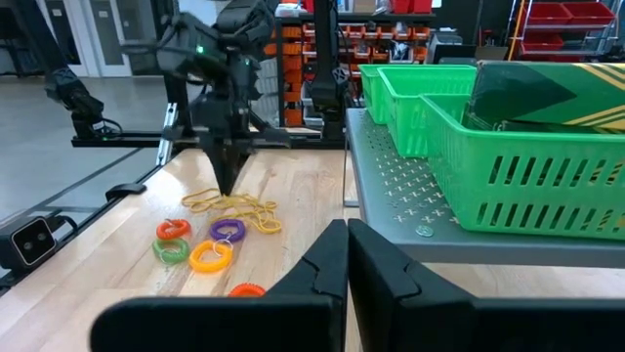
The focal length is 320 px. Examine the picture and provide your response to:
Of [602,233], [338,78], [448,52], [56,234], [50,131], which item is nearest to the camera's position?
[602,233]

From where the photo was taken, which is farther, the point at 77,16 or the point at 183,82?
the point at 77,16

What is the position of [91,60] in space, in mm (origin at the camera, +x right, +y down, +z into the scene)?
(-3279, -1729, 4630)

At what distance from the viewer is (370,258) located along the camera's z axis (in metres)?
0.075

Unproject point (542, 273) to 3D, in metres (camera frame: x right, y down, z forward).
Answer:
(0.272, 0.114, 0.371)

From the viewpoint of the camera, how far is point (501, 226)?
158 millimetres

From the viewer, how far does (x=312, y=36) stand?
221.7 centimetres

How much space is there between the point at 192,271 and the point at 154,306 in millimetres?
368

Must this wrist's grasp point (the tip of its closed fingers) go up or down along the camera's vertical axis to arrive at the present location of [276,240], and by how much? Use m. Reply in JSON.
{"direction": "down", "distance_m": 0.066}

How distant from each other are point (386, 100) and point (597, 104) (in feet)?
0.571

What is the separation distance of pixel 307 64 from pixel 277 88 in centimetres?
30.4

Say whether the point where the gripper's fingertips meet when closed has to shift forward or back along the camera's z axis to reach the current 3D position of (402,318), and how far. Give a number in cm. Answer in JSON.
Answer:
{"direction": "back", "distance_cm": 5.4}

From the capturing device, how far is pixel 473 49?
203.5cm

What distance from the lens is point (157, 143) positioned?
73.8 centimetres

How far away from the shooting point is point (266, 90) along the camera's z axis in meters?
2.536

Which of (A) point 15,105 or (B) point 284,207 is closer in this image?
(B) point 284,207

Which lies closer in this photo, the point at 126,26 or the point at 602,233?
the point at 602,233

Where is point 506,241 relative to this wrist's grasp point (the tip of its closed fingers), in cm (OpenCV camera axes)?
(8.6, 1.3, 4.8)

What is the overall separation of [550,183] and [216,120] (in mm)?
355

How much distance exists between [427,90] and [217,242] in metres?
0.314

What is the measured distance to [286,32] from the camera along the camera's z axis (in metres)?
2.309

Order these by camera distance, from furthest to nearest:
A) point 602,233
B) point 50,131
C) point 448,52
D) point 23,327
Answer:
point 50,131 → point 448,52 → point 23,327 → point 602,233

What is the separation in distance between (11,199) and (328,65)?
246.3cm

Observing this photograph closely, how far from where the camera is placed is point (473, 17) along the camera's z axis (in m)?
3.579

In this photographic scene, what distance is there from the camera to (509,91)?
0.500 feet

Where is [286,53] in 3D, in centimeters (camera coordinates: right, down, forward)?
(-19.8, -92.8, 236.5)

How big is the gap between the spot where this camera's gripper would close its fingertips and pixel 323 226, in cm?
35.2
